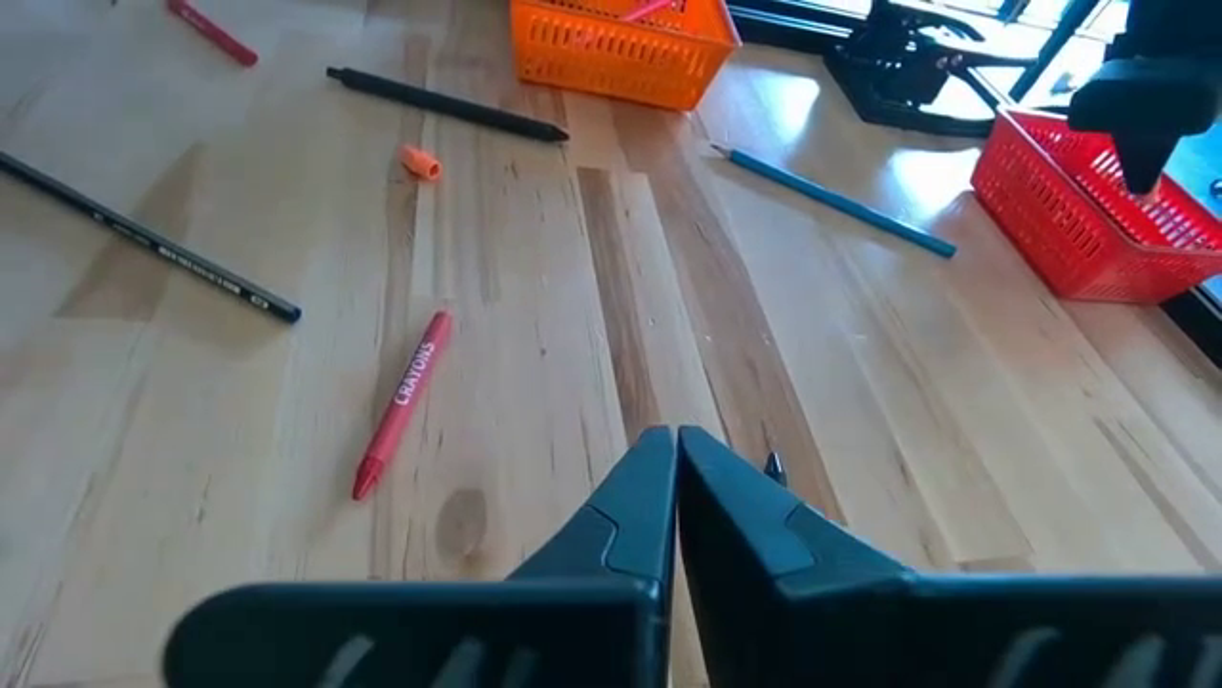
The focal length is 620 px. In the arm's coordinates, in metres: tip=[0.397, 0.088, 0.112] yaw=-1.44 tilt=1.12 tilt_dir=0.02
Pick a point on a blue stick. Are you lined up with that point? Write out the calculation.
Blue stick: pixel (739, 159)
Where the gripper would land if lowered straight down: (575, 653)
Offset right in the image ~ 0.090 m
Offset up in the image ~ 0.303 m
Image right, in the arm's axes = (cos(yaw), sin(yaw)) = (cos(-1.44), sin(-1.44)) = (0.130, -0.991)
Image up, in the arm's axes = (-sin(yaw), cos(yaw)) = (0.991, 0.130)
Move = offset right * image right + offset up * image up = 0.090 * (0.130, -0.991) + 0.303 * (0.991, 0.130) = (0.312, -0.050) m
Target = tip + move = (0.397, 0.088) + (0.312, -0.050) = (0.709, 0.038) m
Distance to move = sqrt(0.312**2 + (-0.050)**2) = 0.316 m
Lined up (within 0.02 m)? 0.316 >= 0.02, so no
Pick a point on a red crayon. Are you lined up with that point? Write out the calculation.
Red crayon: pixel (396, 417)
Where the gripper would land if lowered straight down: (575, 653)
Offset right in the image ~ -0.071 m
Offset up in the image ~ 0.072 m
Image right, in the arm's axes = (cos(yaw), sin(yaw)) = (cos(-1.44), sin(-1.44)) = (0.130, -0.991)
Image up, in the arm's axes = (-sin(yaw), cos(yaw)) = (0.991, 0.130)
Move = offset right * image right + offset up * image up = -0.071 * (0.130, -0.991) + 0.072 * (0.991, 0.130) = (0.062, 0.080) m
Target = tip + move = (0.397, 0.088) + (0.062, 0.080) = (0.459, 0.168) m
Distance to move = sqrt(0.062**2 + 0.080**2) = 0.101 m
Lined up (within 0.02 m)? 0.101 >= 0.02, so no
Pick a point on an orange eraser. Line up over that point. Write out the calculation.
Orange eraser: pixel (417, 161)
Where the gripper would land if lowered straight down: (575, 653)
Offset right in the image ~ -0.097 m
Offset up in the image ~ 0.226 m
Image right, in the arm's axes = (cos(yaw), sin(yaw)) = (cos(-1.44), sin(-1.44)) = (0.130, -0.991)
Image up, in the arm's axes = (-sin(yaw), cos(yaw)) = (0.991, 0.130)
Move = offset right * image right + offset up * image up = -0.097 * (0.130, -0.991) + 0.226 * (0.991, 0.130) = (0.211, 0.126) m
Target = tip + move = (0.397, 0.088) + (0.211, 0.126) = (0.608, 0.214) m
Distance to move = sqrt(0.211**2 + 0.126**2) = 0.246 m
Already lined up (within 0.02 m)? 0.246 >= 0.02, so no
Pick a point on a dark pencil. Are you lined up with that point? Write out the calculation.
Dark pencil: pixel (125, 228)
Where the gripper would land if lowered straight down: (575, 653)
Offset right in the image ~ -0.198 m
Offset up in the image ~ 0.146 m
Image right, in the arm's axes = (cos(yaw), sin(yaw)) = (cos(-1.44), sin(-1.44)) = (0.130, -0.991)
Image up, in the arm's axes = (-sin(yaw), cos(yaw)) = (0.991, 0.130)
Move = offset right * image right + offset up * image up = -0.198 * (0.130, -0.991) + 0.146 * (0.991, 0.130) = (0.119, 0.215) m
Target = tip + move = (0.397, 0.088) + (0.119, 0.215) = (0.516, 0.303) m
Distance to move = sqrt(0.119**2 + 0.215**2) = 0.246 m
Lined up (within 0.02 m)? 0.246 >= 0.02, so no
